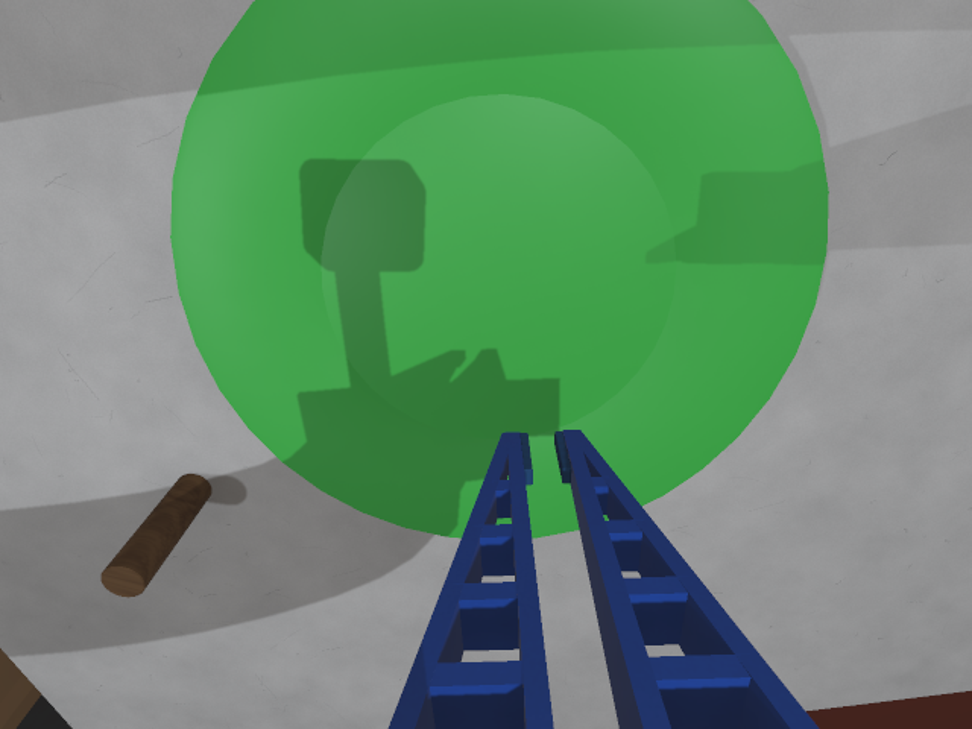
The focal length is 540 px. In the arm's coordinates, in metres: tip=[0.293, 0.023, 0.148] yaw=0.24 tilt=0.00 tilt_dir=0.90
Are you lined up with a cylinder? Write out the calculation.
Cylinder: pixel (157, 536)
Going straight down, the gripper lands at: (516, 294)
Gap right in the image: about -0.161 m
Gap up in the image: about -0.090 m
Image right, in the arm's axes = (cos(yaw), sin(yaw)) = (cos(0.24), sin(0.24)) = (0.971, 0.238)
Image up, in the arm's axes = (-sin(yaw), cos(yaw)) = (-0.238, 0.971)
Move = gap right * image right + gap up * image up = -0.161 * (0.971, 0.238) + (-0.090) * (-0.238, 0.971) = (-0.135, -0.126) m
Goal = tip + move = (0.293, 0.023) + (-0.135, -0.126) = (0.158, -0.103) m
Length of the move = sqrt((-0.135)^2 + (-0.126)^2) = 0.185 m
Lined up (within 0.02 m)? 0.185 >= 0.02, so no
